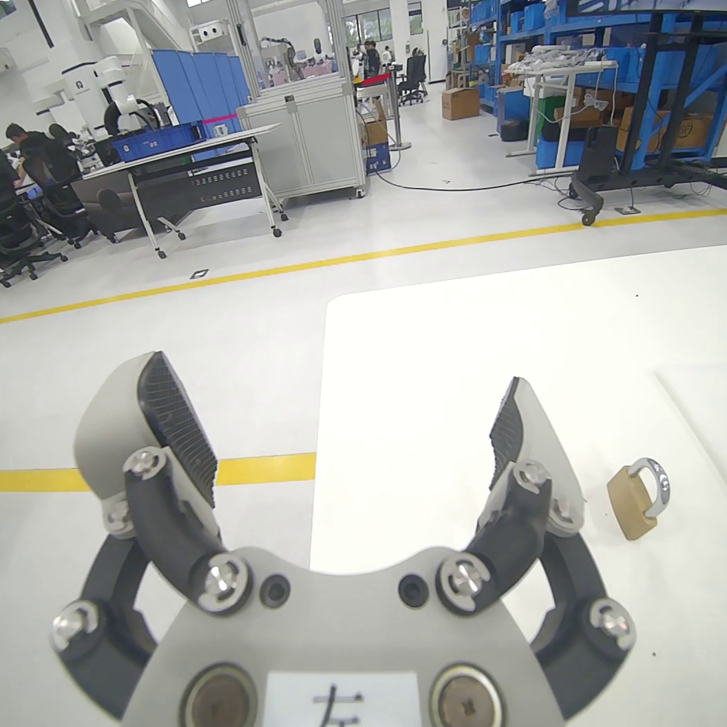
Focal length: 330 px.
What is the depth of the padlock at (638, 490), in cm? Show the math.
Real size ~ 4.3 cm
Edge pixels: (627, 466), (655, 526)
Apparent size = sqrt((655 - 627)**2 + (526 - 466)**2) = 66 px
Distance = focal length * real size / apparent size = 330 * 4.3 / 66 = 21.5 cm
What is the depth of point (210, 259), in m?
2.395
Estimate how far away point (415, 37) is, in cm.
506.6
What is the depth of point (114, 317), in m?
2.034
